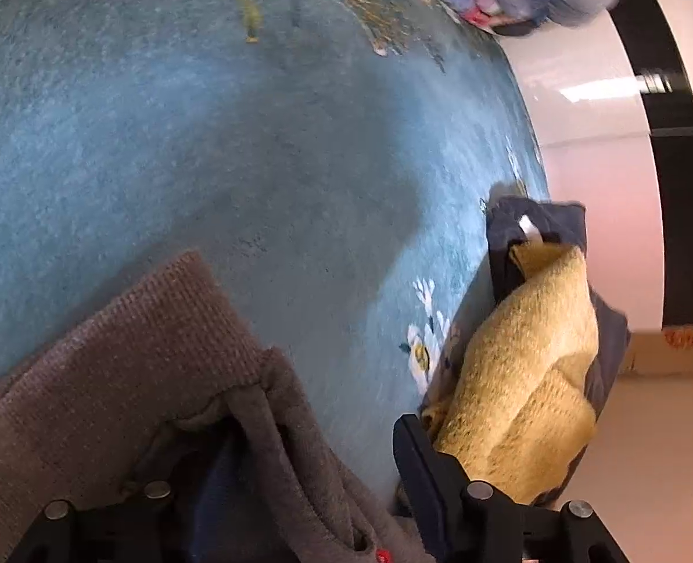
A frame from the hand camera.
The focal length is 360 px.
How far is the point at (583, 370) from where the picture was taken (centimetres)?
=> about 32.8 centimetres
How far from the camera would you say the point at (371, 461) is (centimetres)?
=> about 19.4 centimetres
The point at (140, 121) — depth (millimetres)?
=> about 110 millimetres
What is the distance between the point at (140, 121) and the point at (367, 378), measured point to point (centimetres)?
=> about 17.3 centimetres
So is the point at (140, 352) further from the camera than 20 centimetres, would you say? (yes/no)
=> no
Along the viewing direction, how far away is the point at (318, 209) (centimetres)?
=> about 18.2 centimetres
